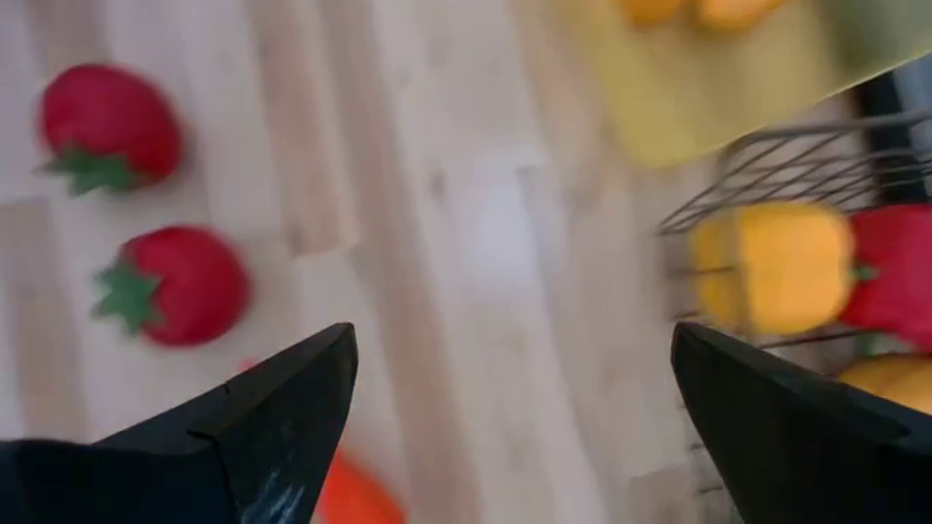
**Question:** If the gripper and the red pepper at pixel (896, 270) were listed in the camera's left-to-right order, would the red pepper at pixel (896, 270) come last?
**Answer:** Yes.

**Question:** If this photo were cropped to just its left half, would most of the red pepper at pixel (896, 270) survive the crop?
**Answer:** No.

